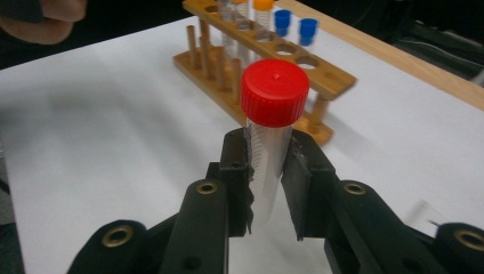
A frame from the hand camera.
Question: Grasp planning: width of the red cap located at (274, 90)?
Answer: 16 millimetres

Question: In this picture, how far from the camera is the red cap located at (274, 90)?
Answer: 59 millimetres

